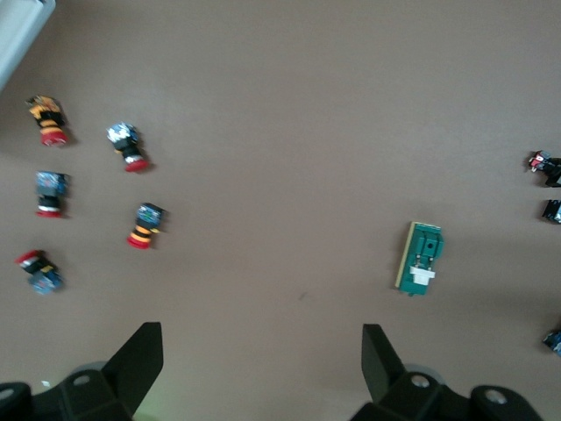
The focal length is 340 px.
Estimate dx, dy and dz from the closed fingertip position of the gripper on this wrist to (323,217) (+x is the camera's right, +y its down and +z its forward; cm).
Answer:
(8.1, -5.6, 43.2)

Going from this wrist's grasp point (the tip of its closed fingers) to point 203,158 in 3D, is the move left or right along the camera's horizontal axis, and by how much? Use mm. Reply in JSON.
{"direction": "left", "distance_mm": 127}

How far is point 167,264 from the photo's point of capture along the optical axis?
2.010 ft

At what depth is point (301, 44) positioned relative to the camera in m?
0.558

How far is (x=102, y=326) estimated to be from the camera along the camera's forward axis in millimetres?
631

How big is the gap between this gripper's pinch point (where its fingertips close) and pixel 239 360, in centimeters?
52.1

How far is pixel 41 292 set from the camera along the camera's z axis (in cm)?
59.8

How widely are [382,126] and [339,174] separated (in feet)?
0.354

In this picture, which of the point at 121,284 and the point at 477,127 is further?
the point at 121,284

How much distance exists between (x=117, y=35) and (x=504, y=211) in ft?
2.380

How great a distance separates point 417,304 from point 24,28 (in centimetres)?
81.2

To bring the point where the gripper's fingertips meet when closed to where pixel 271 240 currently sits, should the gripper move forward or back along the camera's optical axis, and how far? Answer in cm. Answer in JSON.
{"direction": "forward", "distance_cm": 43.9}

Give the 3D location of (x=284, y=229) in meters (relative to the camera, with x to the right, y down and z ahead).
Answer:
(0.002, 0.026, 0.600)

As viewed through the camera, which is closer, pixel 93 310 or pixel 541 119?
pixel 541 119

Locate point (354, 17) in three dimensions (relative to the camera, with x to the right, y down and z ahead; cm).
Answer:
(11.6, -32.2, 55.1)

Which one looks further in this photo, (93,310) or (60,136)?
(93,310)

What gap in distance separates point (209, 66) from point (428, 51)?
0.364 m

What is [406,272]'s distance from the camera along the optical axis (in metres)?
0.575

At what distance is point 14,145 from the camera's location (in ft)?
1.934

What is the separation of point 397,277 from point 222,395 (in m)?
0.398

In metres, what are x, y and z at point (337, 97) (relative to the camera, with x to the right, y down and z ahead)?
(0.092, -0.195, 0.569)

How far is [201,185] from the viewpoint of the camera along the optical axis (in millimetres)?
592

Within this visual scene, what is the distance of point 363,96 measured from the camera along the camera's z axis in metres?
0.568

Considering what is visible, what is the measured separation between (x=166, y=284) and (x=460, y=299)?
0.534m

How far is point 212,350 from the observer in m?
0.633
